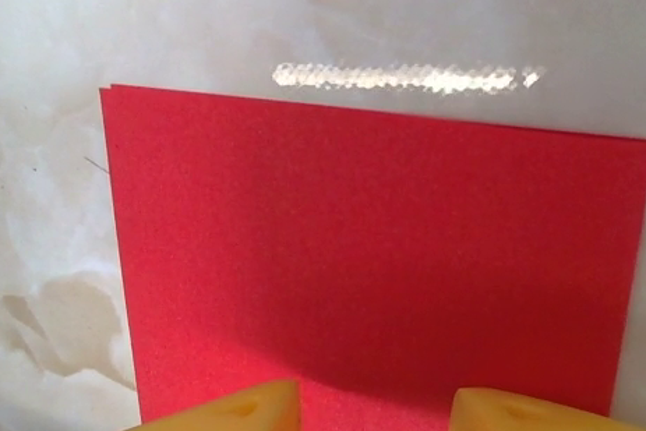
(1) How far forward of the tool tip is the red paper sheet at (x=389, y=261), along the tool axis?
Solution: Roughly 0.6 cm
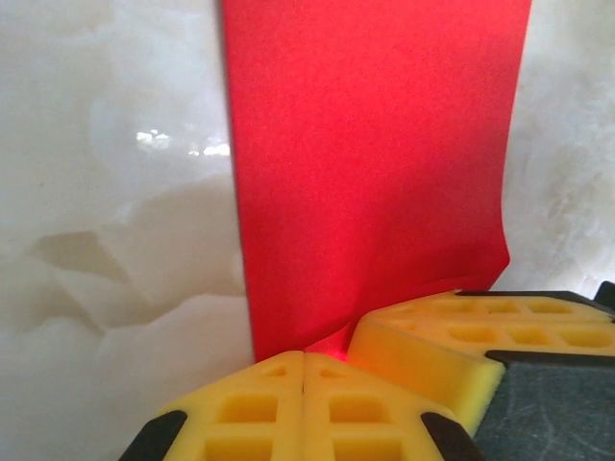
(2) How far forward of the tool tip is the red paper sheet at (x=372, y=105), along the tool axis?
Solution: Roughly 2.5 cm
